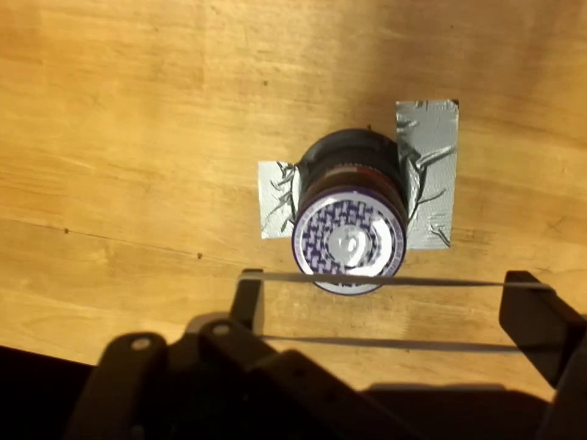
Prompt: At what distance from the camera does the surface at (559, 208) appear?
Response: 365mm

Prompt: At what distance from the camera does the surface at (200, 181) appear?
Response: 404mm

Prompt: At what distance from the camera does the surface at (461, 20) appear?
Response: 336mm

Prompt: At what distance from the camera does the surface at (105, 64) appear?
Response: 386mm

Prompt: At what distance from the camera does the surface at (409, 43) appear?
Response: 346mm

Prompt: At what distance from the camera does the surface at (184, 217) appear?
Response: 416mm

